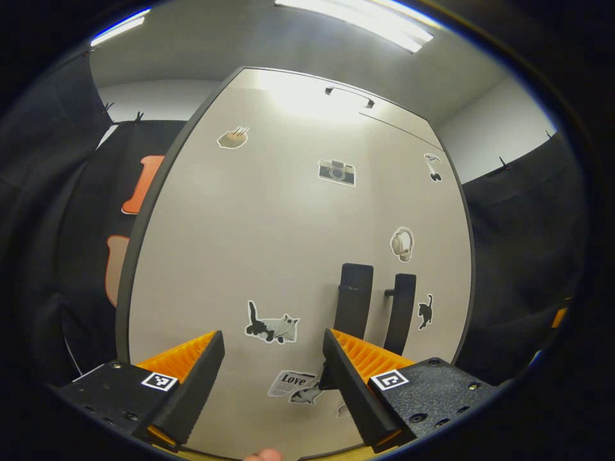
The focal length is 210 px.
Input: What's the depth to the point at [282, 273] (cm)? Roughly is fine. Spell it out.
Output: Twenty centimetres
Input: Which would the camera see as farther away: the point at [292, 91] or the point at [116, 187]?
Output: The point at [116, 187]
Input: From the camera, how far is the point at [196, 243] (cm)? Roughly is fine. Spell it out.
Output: Eighteen centimetres
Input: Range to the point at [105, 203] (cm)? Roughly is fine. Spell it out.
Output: Forty-eight centimetres
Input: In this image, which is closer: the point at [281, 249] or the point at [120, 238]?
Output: The point at [281, 249]
